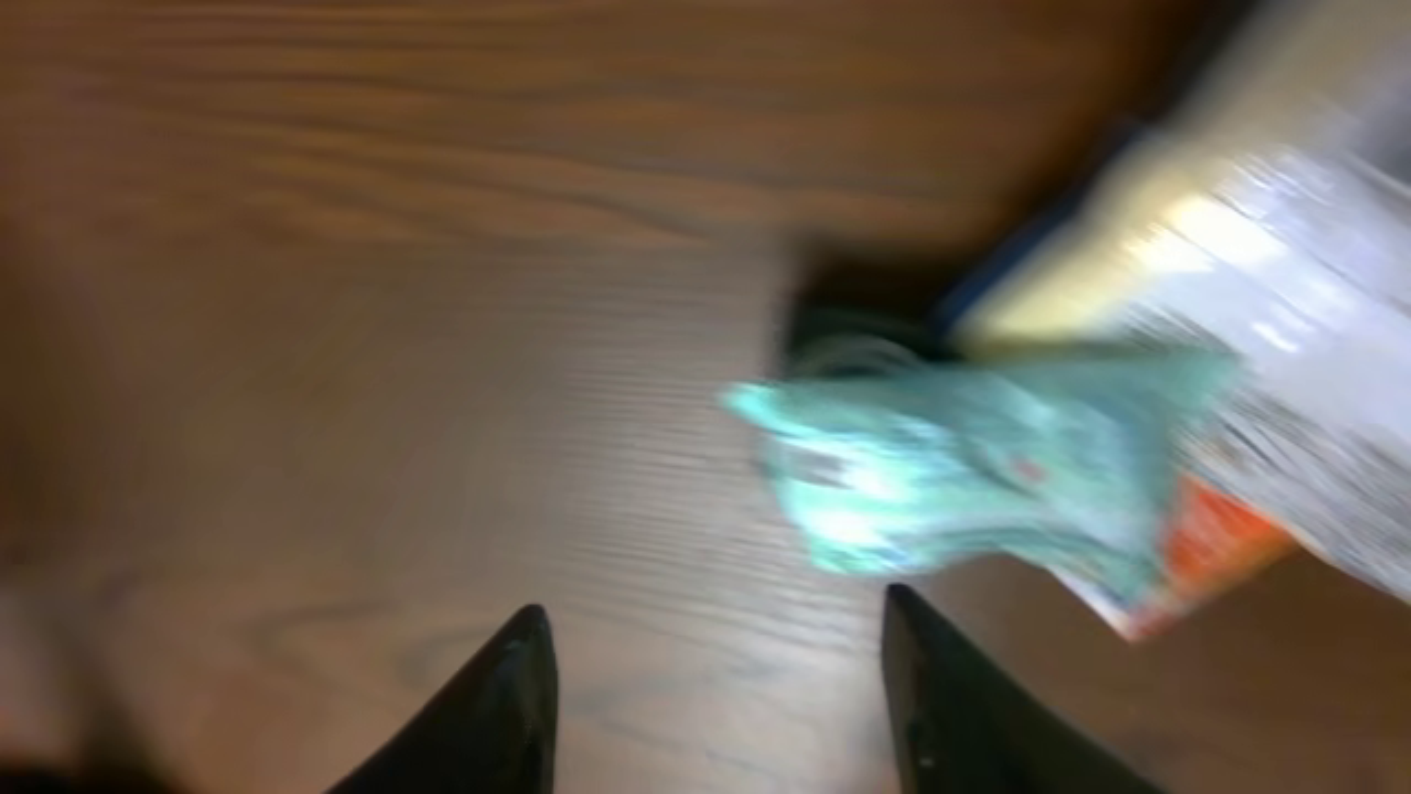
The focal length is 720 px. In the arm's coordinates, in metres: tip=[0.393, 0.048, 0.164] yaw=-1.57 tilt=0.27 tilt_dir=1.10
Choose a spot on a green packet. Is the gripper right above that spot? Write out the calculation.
Green packet: at (942, 464)
Spot straight below the gripper: (801, 393)
Error right in the picture ≈ 0.040 m
Error up in the picture ≈ -0.016 m
Picture right, in the arm's axes = (cos(yaw), sin(yaw)) = (cos(-1.57), sin(-1.57)) = (0.001, -1.000)
Picture up, in the arm's axes = (-sin(yaw), cos(yaw)) = (1.000, 0.001)
Move = error right · picture right + error up · picture up = 0.040 · (0.001, -1.000) + (-0.016) · (1.000, 0.001) = (-0.016, -0.040) m
Target = tip + move = (0.393, 0.048) + (-0.016, -0.040) = (0.377, 0.008) m
Distance to move = √((-0.016)² + (-0.040)²) = 0.043 m
Lined up (within 0.02 m)? 0.043 ≥ 0.02, so no
